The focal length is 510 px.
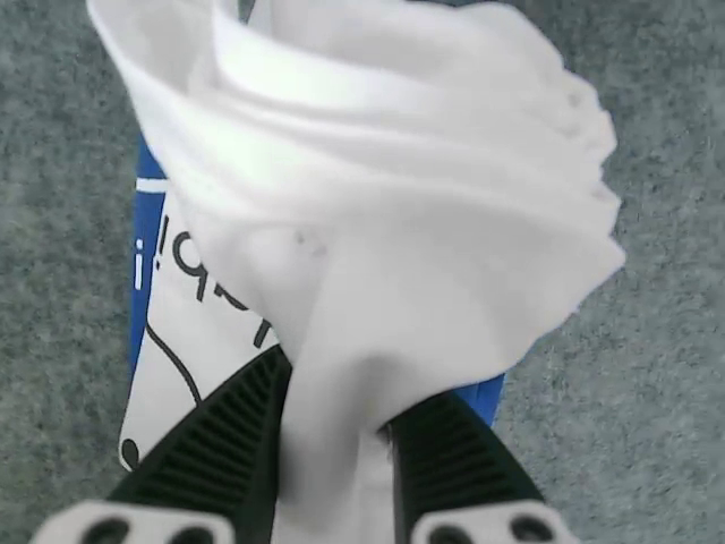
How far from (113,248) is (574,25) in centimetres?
20.4

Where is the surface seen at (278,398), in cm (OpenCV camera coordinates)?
(-2.0, 2.7, 11.0)

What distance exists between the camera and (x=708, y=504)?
10.92 inches

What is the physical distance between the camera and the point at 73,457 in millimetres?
211

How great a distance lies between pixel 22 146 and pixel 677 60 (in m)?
0.263

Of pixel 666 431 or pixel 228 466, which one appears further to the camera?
pixel 666 431

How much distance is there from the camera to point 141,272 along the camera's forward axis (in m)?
0.178

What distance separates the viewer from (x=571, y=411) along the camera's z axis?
0.249m

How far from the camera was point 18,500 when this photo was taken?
0.211m

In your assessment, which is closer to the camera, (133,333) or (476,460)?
(476,460)

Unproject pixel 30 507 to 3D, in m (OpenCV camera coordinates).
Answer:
(-0.144, 0.098, 0.213)

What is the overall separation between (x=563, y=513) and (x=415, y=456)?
0.210m

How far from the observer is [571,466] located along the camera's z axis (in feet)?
0.840

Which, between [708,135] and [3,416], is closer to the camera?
[3,416]

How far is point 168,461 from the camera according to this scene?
8.7 centimetres

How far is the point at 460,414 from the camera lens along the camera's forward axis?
4.10 inches

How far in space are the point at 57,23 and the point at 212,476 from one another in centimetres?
17.4
